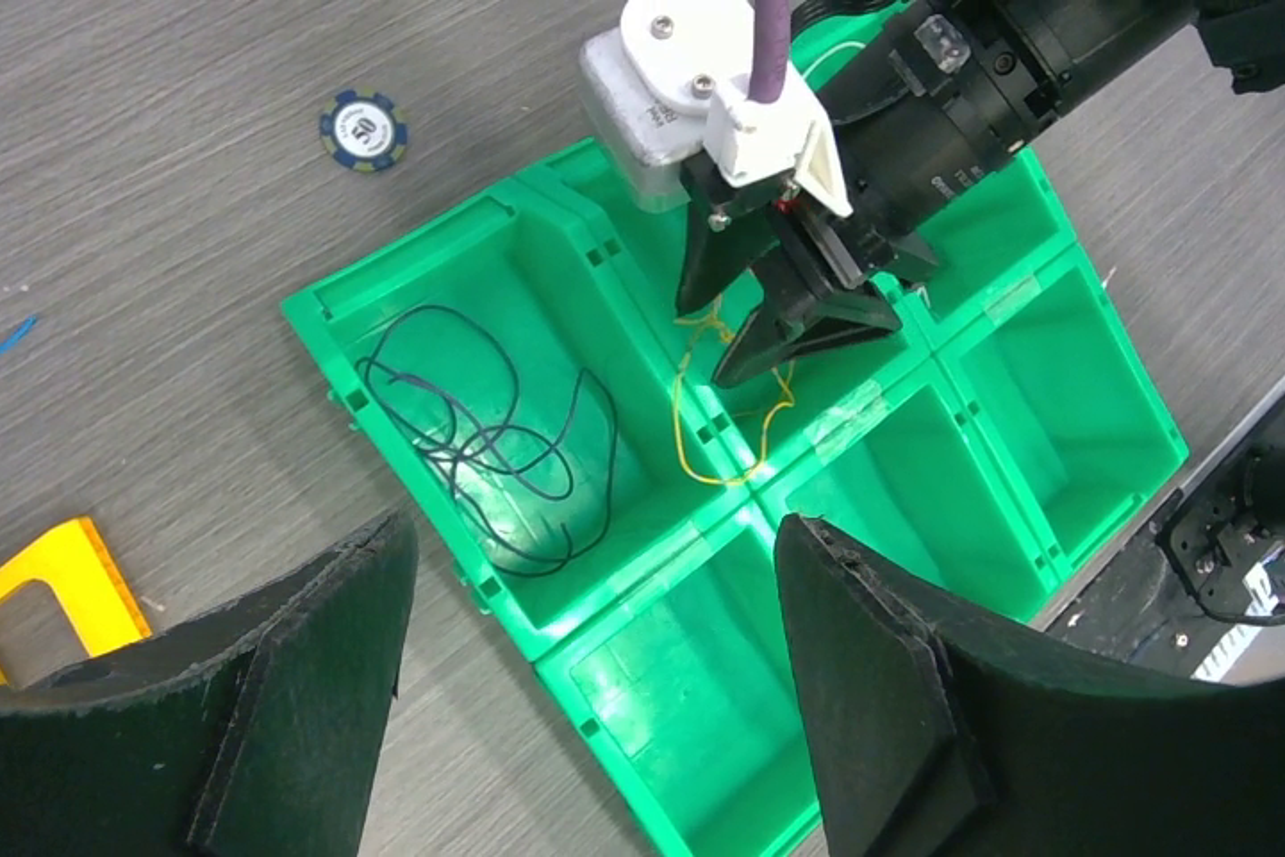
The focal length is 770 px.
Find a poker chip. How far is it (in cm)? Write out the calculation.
Position in the image: (361, 129)
Opposite edges: (320, 131), (406, 131)
Size in pixels = 406 - 320 = 86 px
Physical size ≈ 4.0 cm
Depth = focal length × physical size / size in pixels = 770 × 4.0 / 86 = 35.8 cm
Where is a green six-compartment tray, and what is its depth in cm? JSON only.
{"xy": [975, 438], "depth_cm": 38.2}
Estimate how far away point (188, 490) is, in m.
0.34
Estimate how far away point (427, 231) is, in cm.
34.0
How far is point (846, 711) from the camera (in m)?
0.11
